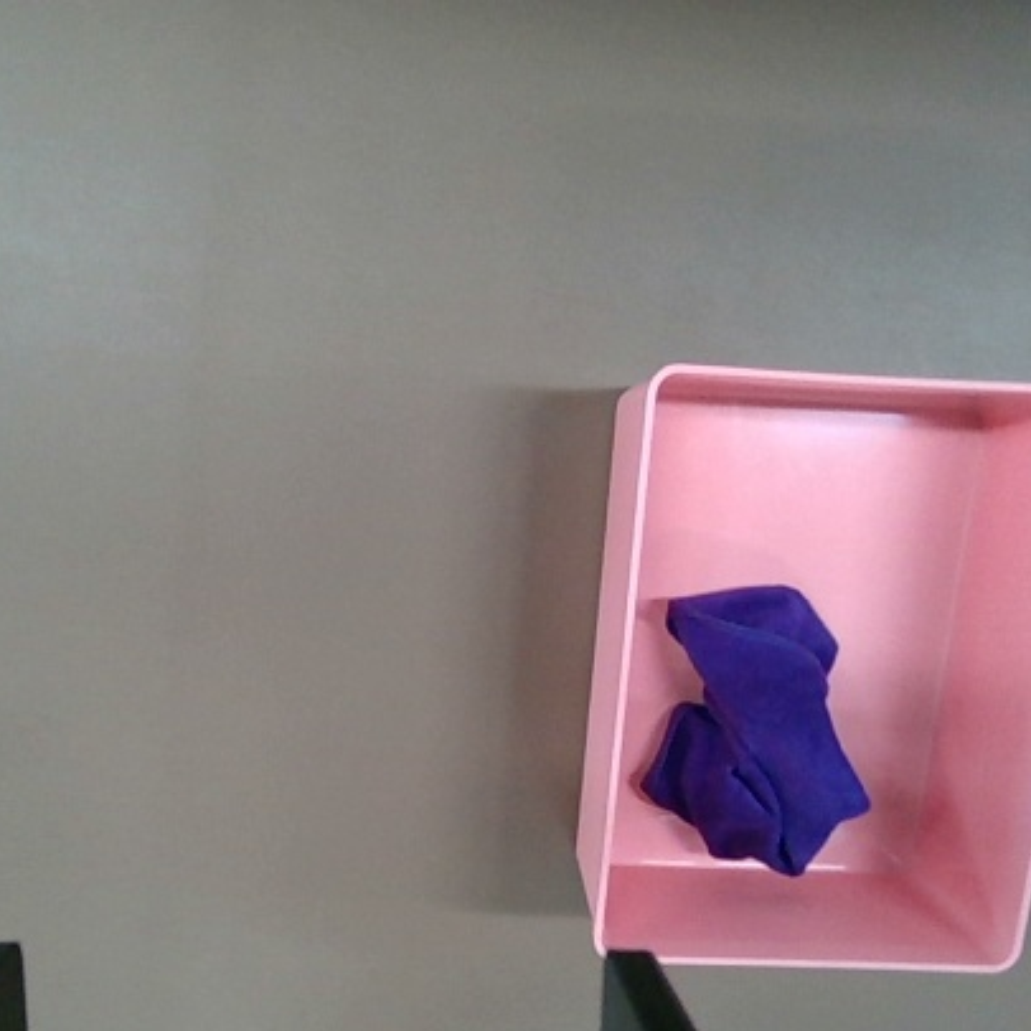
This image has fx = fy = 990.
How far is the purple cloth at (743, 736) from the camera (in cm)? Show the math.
Physical size ≈ 16.4 cm
Edges: (713, 593), (771, 866)
Apparent size = √((771 − 713)² + (866 − 593)²) = 279 px
Distance from the camera = focal length × physical size / apparent size = 990 × 16.4 / 279 = 58.2 cm
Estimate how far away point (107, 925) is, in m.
0.635
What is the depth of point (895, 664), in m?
0.607
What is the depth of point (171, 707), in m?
0.605
